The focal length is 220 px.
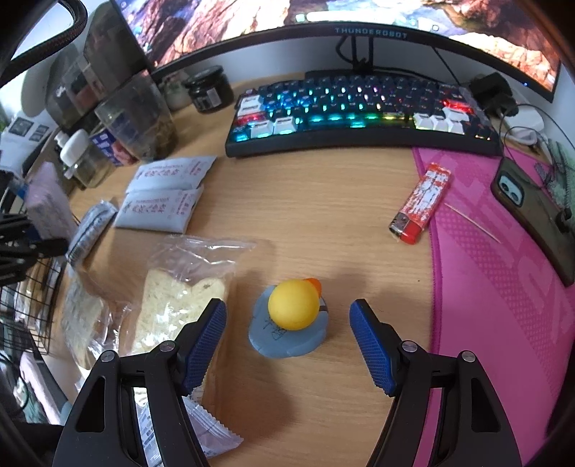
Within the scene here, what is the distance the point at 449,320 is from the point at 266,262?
13.3 cm

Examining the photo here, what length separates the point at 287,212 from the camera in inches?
6.75

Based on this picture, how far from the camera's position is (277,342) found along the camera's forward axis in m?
0.112

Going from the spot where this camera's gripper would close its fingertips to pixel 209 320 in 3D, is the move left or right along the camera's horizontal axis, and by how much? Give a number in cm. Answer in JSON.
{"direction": "left", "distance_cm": 3.6}

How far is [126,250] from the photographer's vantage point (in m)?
0.193

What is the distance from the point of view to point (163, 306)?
0.446 feet

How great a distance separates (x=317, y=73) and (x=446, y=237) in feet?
1.059

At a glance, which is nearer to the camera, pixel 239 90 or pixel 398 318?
pixel 398 318

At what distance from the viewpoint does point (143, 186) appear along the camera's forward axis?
22.2 centimetres

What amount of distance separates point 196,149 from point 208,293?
194mm

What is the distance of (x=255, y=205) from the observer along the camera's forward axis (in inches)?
7.14

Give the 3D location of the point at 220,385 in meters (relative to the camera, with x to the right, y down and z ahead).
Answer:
(-0.044, 0.097, 0.122)

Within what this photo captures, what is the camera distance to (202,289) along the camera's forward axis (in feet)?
0.445

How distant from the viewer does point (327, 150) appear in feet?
0.639

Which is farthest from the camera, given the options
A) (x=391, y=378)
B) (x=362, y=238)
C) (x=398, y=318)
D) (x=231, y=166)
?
(x=231, y=166)

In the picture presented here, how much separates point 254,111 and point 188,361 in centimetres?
23.5

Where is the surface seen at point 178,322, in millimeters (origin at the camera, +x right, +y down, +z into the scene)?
(-71, 53, 128)

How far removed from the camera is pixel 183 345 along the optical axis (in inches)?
2.90

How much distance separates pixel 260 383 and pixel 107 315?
150 mm

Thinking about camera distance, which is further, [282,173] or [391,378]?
[282,173]

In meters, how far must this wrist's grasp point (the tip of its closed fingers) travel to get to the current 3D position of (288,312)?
0.028

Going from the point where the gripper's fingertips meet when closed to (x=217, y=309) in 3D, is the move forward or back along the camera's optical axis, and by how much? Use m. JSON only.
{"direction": "back", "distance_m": 0.027}

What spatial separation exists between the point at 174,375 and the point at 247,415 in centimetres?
8.2

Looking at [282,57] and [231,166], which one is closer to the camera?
[231,166]

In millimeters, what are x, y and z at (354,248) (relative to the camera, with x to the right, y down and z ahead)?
(47, 5, 147)

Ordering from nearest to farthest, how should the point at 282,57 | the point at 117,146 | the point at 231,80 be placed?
the point at 117,146 → the point at 282,57 → the point at 231,80

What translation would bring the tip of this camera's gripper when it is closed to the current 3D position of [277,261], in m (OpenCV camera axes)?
(-0.007, -0.023, 0.026)
